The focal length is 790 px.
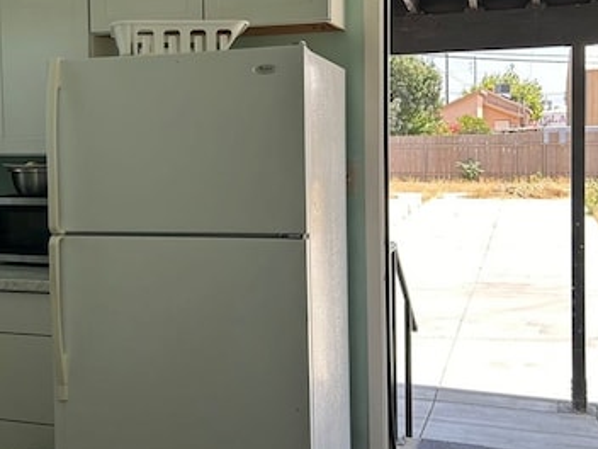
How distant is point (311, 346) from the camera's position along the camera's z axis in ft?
7.54

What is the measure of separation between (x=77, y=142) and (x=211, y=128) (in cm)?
43

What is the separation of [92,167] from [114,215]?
0.52 feet

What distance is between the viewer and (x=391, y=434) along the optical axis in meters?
3.19

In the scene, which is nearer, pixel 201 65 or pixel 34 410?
pixel 201 65

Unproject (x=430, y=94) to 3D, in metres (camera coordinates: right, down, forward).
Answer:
(0.85, -0.85, 5.23)

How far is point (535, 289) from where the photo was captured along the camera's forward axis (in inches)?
212

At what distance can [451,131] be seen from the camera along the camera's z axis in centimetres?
521

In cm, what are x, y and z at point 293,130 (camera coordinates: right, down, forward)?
(-2, -26, 219)

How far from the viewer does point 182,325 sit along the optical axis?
232cm

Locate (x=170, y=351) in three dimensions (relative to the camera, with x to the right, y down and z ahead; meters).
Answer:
(-0.38, 0.37, 2.34)

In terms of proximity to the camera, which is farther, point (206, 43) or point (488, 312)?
point (488, 312)

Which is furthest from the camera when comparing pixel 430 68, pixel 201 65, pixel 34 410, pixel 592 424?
pixel 430 68

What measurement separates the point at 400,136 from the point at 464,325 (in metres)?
1.32

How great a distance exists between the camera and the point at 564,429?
413cm

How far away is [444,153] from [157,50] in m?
3.12

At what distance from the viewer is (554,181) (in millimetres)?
4965

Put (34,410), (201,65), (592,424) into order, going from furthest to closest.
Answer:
(592,424) → (34,410) → (201,65)

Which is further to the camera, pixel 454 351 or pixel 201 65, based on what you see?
pixel 454 351

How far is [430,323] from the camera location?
5486 mm

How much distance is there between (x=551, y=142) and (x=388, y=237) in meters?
2.25

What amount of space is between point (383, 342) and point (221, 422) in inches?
34.8

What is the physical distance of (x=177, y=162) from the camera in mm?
2269
